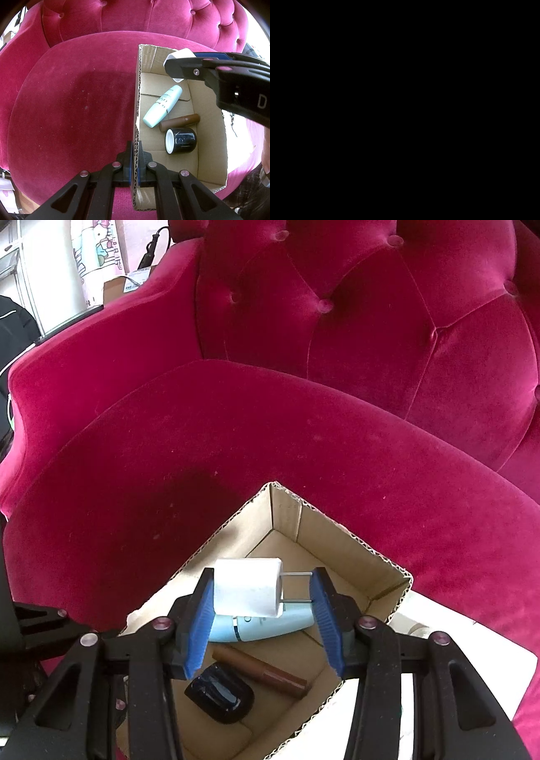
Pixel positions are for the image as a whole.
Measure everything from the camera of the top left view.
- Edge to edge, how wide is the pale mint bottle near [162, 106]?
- 2.5cm
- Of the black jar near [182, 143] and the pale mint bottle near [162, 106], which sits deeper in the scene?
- the pale mint bottle
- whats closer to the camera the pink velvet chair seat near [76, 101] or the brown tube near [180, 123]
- the brown tube
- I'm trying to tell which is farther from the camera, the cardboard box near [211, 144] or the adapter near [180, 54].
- the cardboard box
